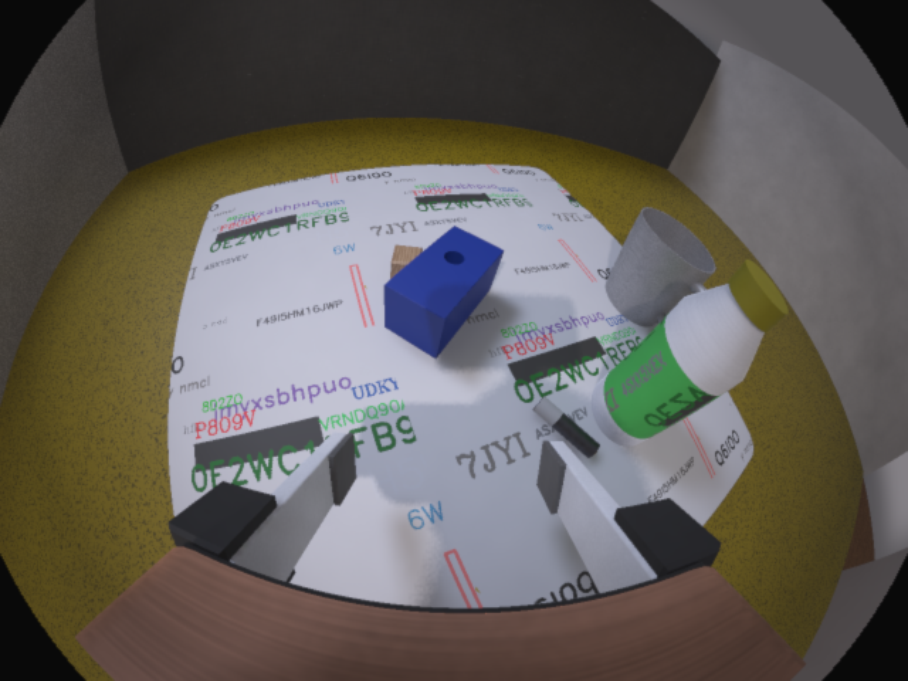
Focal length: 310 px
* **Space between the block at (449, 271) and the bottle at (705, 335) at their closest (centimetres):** 9.5 cm
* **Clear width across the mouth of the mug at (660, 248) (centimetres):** 7.2 cm
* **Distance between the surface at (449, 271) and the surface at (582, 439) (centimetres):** 11.9 cm
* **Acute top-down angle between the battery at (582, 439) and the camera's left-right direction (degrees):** 43 deg
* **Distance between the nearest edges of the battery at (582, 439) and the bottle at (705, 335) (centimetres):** 1.3 cm
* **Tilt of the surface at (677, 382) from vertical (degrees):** 0 deg
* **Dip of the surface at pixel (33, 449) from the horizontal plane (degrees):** 0 deg
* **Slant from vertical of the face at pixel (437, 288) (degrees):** 90 deg
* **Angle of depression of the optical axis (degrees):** 54 deg
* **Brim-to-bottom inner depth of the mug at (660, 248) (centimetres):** 7.2 cm
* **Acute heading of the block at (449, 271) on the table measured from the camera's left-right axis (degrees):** 59 deg
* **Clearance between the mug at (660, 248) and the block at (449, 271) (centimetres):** 10.3 cm
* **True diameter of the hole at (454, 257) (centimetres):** 1.2 cm
